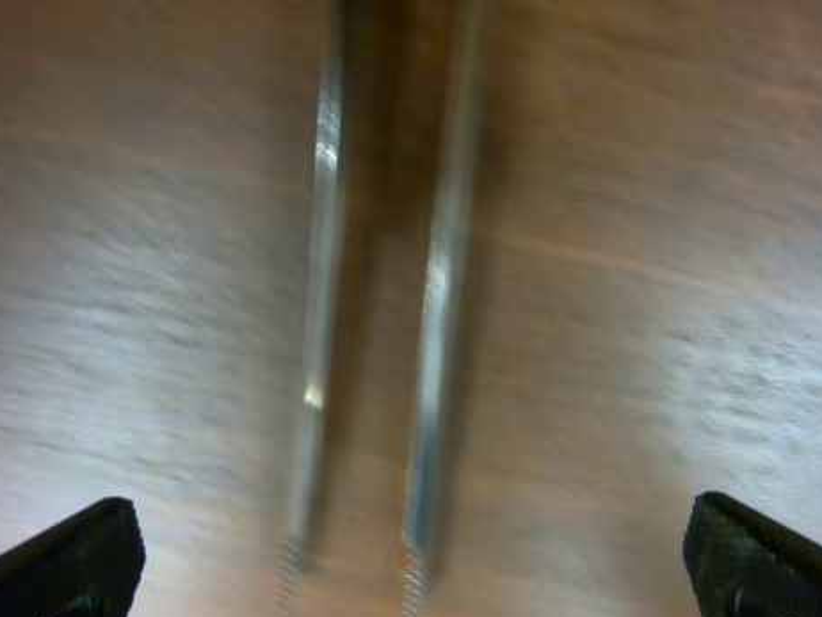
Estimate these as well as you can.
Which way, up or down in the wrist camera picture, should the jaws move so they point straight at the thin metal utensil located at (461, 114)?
In my own camera frame, to point at the thin metal utensil located at (461, 114) I have to go up.
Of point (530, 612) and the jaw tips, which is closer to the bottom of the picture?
Point (530, 612) is closer to the bottom edge than the jaw tips.
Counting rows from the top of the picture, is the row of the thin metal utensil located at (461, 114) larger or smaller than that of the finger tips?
The row number is smaller for the thin metal utensil located at (461, 114).
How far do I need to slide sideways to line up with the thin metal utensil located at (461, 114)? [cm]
With respect to the gripper tips, the lateral displacement of the thin metal utensil located at (461, 114) is 0.9 cm to the right.
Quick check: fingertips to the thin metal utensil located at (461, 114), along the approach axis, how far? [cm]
In the gripper's forward direction, the gap from the tips to the thin metal utensil located at (461, 114) measures 4.6 cm.
